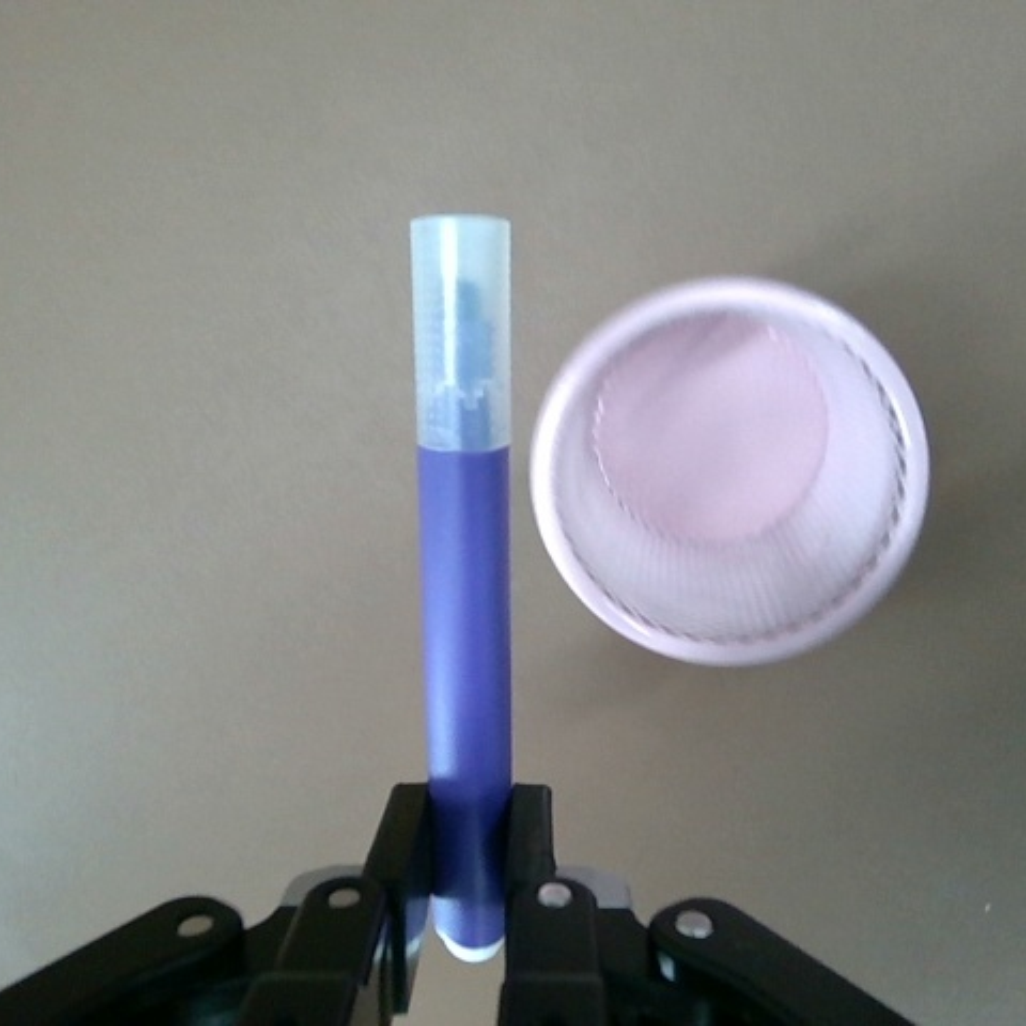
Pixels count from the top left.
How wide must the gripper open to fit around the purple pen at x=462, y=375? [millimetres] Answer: 15 mm
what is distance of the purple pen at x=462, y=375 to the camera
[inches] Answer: 5.2 in
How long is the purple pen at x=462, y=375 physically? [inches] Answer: 5.2 in
